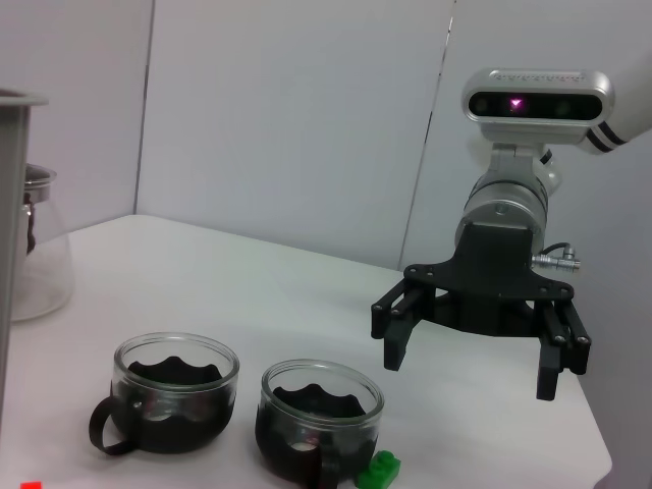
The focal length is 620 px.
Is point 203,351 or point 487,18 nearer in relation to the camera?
point 203,351

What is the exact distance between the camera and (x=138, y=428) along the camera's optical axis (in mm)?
355

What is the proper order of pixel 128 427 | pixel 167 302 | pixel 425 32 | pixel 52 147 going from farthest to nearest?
pixel 425 32 → pixel 52 147 → pixel 167 302 → pixel 128 427

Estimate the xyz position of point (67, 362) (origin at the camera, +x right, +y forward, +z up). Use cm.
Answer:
(-18.4, 45.7, -8.3)

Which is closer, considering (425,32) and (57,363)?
(57,363)

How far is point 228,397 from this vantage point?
1.244 ft

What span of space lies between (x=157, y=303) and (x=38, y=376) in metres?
0.171

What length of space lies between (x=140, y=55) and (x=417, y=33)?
0.376 meters

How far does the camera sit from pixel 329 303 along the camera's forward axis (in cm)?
67.7

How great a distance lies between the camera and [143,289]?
0.624 meters

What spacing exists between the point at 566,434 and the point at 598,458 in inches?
1.21

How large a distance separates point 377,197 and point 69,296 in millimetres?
454

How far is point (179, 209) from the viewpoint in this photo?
916 mm

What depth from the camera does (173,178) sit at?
90.8 centimetres

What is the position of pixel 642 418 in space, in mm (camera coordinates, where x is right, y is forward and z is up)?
(442, 859, -233)

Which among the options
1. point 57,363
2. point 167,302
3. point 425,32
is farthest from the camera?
point 425,32

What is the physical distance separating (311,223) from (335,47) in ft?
0.797

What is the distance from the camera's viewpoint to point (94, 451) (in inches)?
14.20

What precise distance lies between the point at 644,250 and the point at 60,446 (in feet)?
2.437

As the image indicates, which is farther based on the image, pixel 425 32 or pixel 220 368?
pixel 425 32

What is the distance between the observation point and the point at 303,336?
0.573 metres

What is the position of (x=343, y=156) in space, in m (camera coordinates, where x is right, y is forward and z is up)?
(0.034, 0.864, 0.129)

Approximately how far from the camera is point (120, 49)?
808mm
